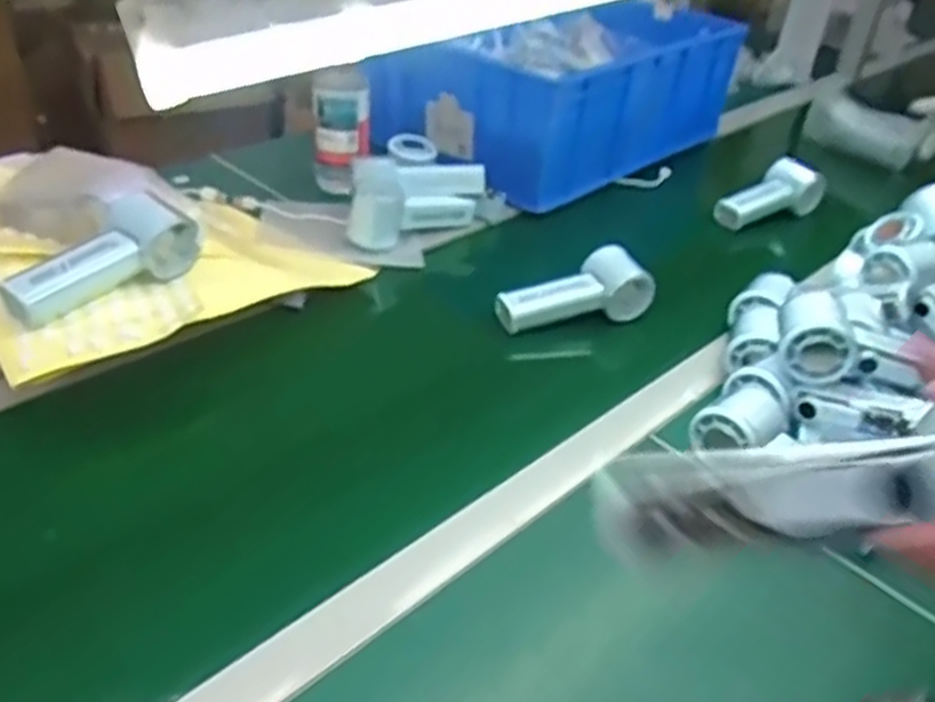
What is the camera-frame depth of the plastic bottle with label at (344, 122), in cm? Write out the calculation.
Edges: (339, 66), (342, 195)
Actual span parallel to the image plane: about 14.8 cm
Span in pixels = sqrt((342 - 339)^2 + (195 - 66)^2) = 129 px
Focal length: about 860 px
Distance = focal length * actual span / span in pixels = 860 * 14.8 / 129 = 98.7 cm
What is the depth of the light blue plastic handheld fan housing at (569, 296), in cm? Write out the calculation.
Edges: (508, 333), (646, 270)
Actual span parallel to the image plane: about 14.4 cm
Span in pixels = sqrt((646 - 508)^2 + (333 - 270)^2) = 152 px
Distance = focal length * actual span / span in pixels = 860 * 14.4 / 152 = 81.5 cm
